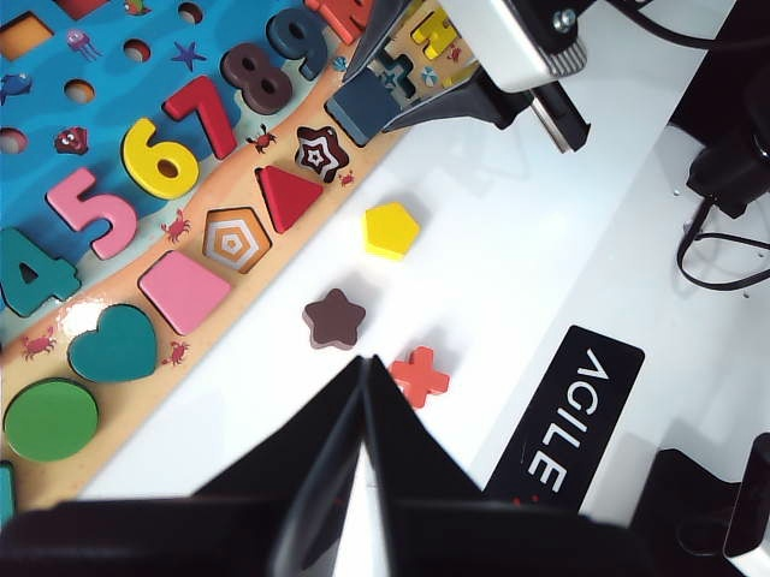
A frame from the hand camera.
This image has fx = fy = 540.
finger alignment to the green circle at (52, 417) ... left: 0.14 meters; down: 0.07 meters
measured fingertip distance to the star-shaped cut-out at (332, 319) ... 0.16 meters
the red triangle at (290, 195) depth along approach from the jaw tips ... 0.17 meters
the red triangle at (290, 195) side relative to gripper (left/right) ... left
the teal heart at (118, 351) offset from the jaw tips along pointing direction ... 0.09 meters
the pink square at (185, 291) horizontal offset from tool tip ... left: 0.10 meters
